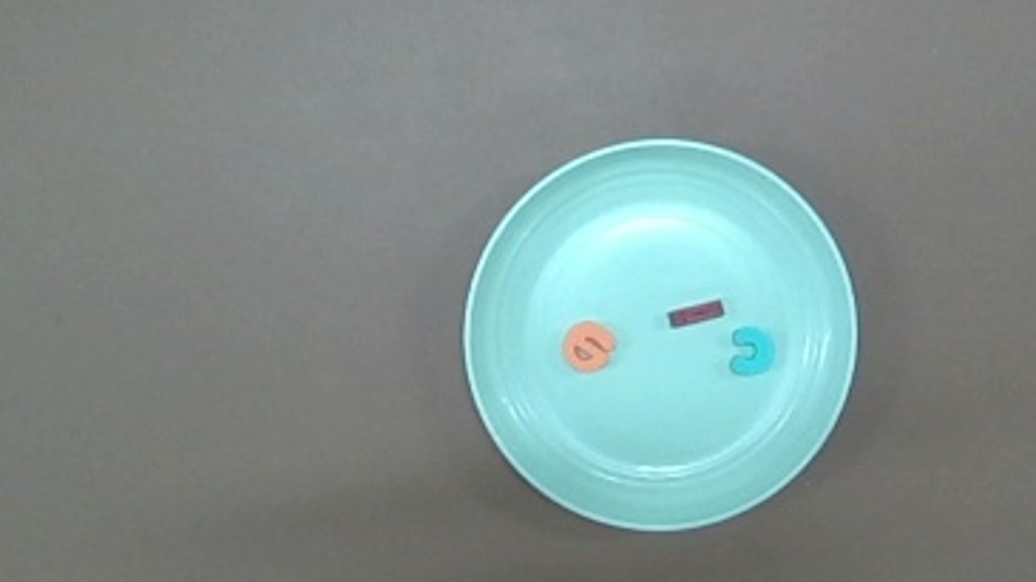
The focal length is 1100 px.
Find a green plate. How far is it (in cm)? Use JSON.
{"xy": [671, 432], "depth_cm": 57.6}
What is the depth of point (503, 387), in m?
0.56
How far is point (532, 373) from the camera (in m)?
0.57
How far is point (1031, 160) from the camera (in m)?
0.59
